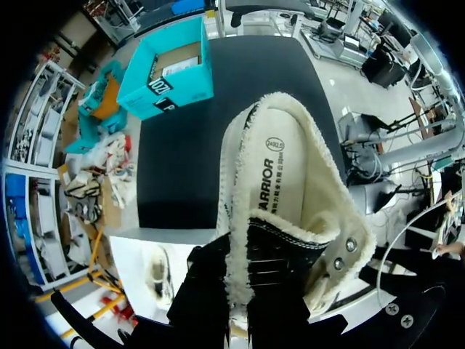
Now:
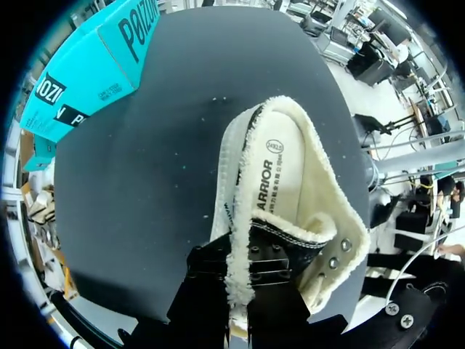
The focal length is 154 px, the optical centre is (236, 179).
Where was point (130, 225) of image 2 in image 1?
[213, 163]
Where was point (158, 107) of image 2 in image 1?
[229, 108]
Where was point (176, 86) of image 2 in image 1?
[237, 98]
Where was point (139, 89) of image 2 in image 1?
[215, 97]
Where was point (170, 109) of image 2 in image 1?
[236, 110]
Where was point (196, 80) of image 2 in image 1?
[247, 95]
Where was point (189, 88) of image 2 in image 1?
[244, 100]
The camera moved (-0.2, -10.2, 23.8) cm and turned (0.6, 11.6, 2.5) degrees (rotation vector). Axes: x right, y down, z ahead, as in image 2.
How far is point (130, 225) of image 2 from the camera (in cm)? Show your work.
Match in image 1: (213, 163)
Lens distortion: too large to triangulate
Estimated depth ≈ 17.4 cm
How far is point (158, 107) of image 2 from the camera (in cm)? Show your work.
Match in image 1: (229, 108)
Lens distortion: too large to triangulate
Estimated depth ≈ 19.6 cm
